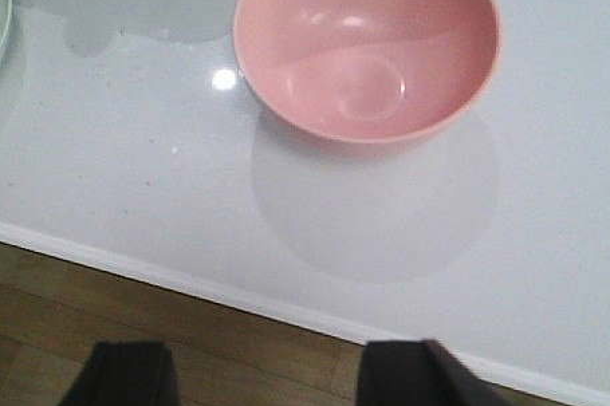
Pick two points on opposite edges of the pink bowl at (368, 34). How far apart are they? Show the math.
True size: about 13.3 cm
Edge pixels: (233, 34), (498, 34)
Size in pixels = 498 - 233 = 265 px
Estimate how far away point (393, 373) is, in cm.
10.1
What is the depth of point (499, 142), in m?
0.370
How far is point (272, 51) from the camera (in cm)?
37.0
